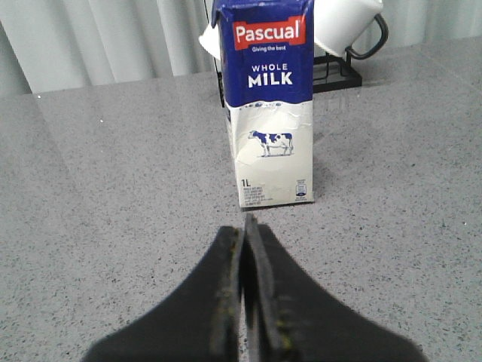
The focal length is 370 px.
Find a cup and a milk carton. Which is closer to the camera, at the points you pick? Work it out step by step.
Cup: pixel (340, 19), depth ≈ 50.9 cm
Milk carton: pixel (266, 35), depth ≈ 28.4 cm
Comparison: 28.4 < 50.9
Closer to the camera: milk carton
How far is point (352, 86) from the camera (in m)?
0.596
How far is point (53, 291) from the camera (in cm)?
31.5
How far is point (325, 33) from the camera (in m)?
0.521
